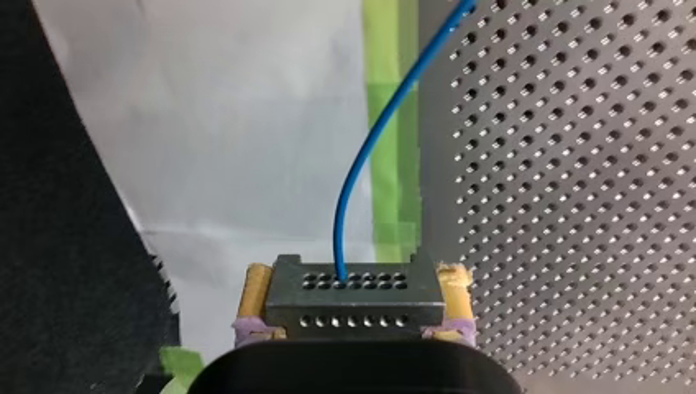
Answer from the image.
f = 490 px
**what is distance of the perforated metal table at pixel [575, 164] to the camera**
15.1 inches

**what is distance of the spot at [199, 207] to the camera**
20.3 inches

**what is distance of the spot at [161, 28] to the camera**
16.1 inches

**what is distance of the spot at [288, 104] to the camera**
16.5 inches

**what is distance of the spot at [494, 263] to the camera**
17.5 inches

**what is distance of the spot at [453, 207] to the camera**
16.7 inches

